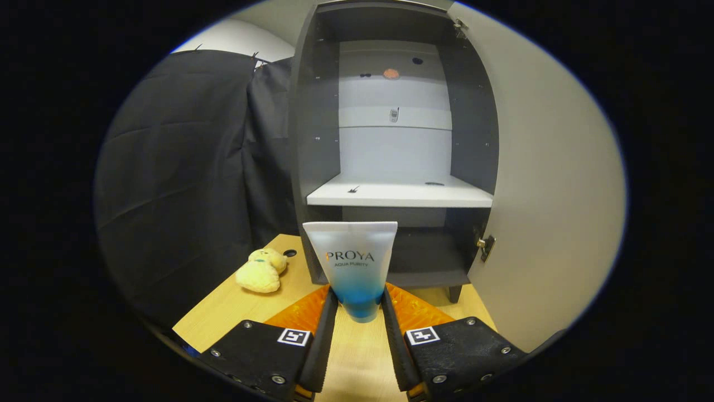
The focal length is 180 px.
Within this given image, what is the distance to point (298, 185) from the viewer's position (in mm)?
281

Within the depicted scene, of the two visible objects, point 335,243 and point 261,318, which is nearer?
point 335,243

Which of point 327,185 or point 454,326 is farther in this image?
point 327,185

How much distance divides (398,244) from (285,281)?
1.169 ft

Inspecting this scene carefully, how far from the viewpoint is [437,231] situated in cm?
52.2

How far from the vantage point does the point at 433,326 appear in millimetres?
67

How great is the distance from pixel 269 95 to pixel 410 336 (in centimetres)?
118.2

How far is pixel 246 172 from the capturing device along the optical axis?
2.720 ft

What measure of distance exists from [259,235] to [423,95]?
1.123 meters

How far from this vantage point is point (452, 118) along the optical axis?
0.442 metres

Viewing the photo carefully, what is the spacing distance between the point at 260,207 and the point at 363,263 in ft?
3.183

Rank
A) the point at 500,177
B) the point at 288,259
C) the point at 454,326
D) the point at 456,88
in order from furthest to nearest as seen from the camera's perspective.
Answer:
the point at 288,259 → the point at 456,88 → the point at 500,177 → the point at 454,326

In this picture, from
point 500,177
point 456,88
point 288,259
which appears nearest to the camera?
point 500,177

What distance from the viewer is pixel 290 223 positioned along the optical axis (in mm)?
958

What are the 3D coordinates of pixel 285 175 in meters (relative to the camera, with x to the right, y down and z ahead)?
(-0.376, -0.191, 0.848)

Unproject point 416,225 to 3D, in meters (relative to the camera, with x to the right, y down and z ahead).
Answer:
(0.178, 0.063, 0.568)

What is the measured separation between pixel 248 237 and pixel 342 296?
3.248 feet

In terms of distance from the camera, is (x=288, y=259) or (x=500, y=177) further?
(x=288, y=259)

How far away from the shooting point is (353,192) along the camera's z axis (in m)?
0.323

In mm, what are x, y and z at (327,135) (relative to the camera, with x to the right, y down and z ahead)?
(-81, -203, 406)

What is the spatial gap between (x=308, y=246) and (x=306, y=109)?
0.283m

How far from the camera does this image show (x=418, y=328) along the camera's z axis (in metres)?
0.073

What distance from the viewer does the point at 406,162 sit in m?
0.525
